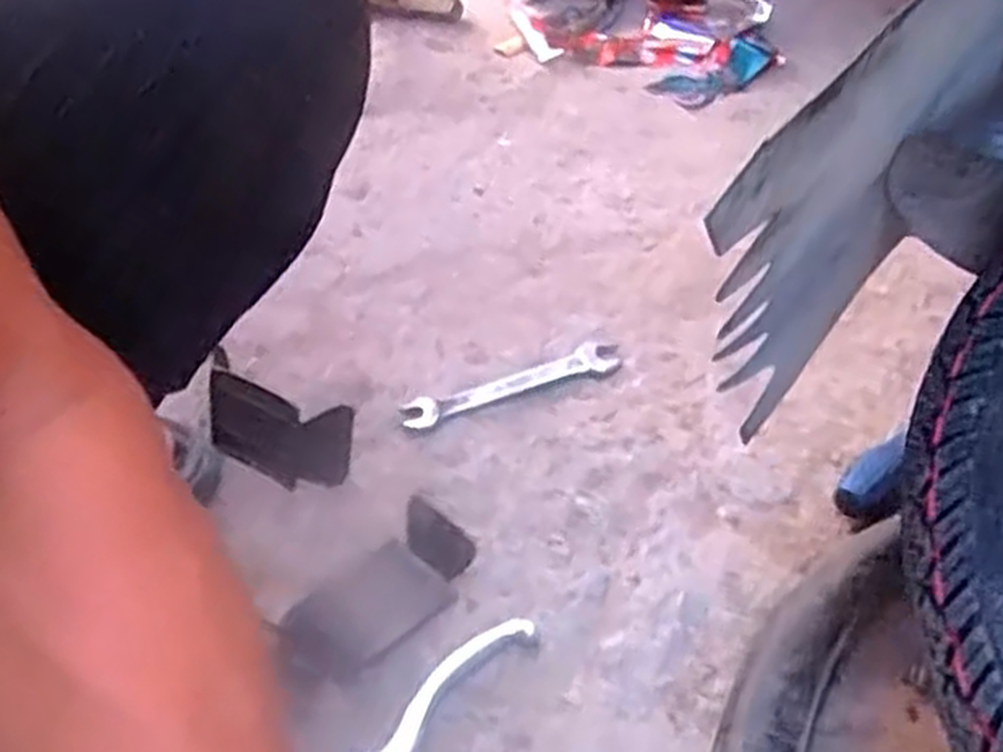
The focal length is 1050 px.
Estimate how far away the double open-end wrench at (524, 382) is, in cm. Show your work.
Edges: (400, 420), (617, 353)
Actual size parallel to the image plane ≈ 15.4 cm
Apparent size = √((617 − 400)² + (420 − 353)²) = 227 px
Distance = focal length × actual size ÷ apparent size = 1050 × 15.4 ÷ 227 = 71.2 cm
